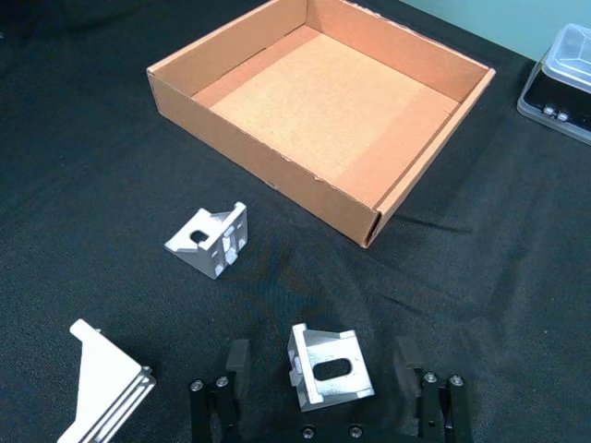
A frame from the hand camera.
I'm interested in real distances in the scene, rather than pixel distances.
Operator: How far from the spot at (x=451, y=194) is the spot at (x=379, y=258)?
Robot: roughly 8.8 cm
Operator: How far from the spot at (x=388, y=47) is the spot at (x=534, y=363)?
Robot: roughly 29.2 cm
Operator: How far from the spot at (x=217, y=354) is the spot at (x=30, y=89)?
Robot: roughly 26.9 cm
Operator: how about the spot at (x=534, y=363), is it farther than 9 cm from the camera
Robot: yes
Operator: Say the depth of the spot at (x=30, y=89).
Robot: roughly 29.5 cm
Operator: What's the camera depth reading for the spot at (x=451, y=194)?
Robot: roughly 28.0 cm
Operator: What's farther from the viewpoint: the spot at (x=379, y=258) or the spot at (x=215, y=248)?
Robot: the spot at (x=379, y=258)
